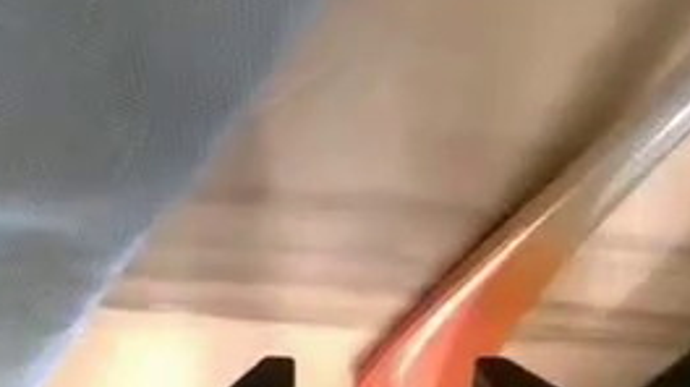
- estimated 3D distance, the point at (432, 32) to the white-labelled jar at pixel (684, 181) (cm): Not in the image
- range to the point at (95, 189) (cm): 9.6
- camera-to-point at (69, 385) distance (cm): 13.2
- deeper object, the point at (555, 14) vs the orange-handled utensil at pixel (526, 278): orange-handled utensil at pixel (526, 278)
